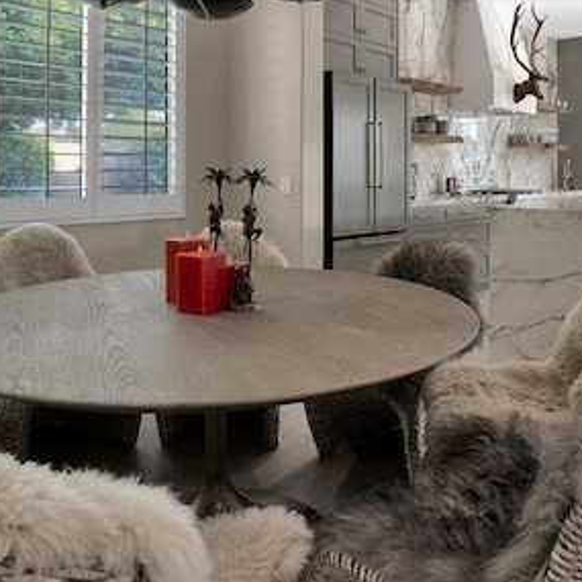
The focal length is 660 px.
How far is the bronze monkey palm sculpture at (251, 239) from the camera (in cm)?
186.2
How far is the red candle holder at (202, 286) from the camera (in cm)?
181.8
